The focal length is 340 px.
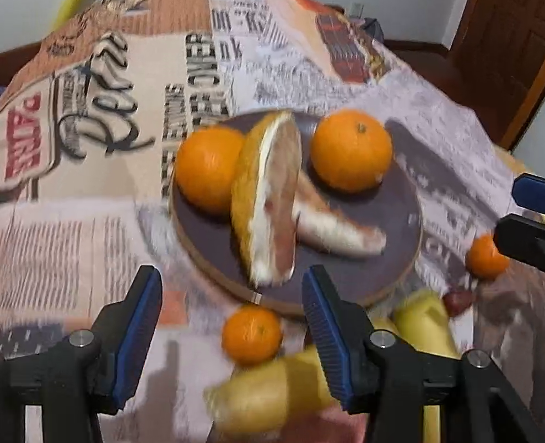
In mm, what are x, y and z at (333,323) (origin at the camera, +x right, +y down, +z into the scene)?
(17, 28, 91)

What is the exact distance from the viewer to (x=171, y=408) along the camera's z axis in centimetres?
15.6

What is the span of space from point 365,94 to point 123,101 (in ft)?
0.964

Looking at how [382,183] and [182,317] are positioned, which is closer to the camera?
[182,317]

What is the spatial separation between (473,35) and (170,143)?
2298mm

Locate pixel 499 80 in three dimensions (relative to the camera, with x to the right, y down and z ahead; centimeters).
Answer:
(144.7, -81.6, 162.9)

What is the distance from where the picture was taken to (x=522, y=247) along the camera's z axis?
0.378ft

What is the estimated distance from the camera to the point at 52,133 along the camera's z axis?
0.269 meters

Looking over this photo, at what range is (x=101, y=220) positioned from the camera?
0.703ft

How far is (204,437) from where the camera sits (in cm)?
15.0

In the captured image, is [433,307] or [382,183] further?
[382,183]

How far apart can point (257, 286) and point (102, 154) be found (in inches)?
7.14

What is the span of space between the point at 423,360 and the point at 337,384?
0.023 meters

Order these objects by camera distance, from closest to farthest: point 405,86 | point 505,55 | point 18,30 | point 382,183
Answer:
1. point 382,183
2. point 405,86
3. point 18,30
4. point 505,55

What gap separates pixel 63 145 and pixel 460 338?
35.9cm

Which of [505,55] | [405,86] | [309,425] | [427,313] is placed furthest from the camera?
[505,55]

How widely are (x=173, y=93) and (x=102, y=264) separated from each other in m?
0.248

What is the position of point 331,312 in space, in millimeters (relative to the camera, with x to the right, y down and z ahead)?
(17, 26, 95)

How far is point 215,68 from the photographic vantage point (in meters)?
0.413

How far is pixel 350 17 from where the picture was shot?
1.575 metres

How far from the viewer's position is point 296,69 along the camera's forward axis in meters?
0.406

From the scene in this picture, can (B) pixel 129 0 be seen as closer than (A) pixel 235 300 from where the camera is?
No

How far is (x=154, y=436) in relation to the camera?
0.144m
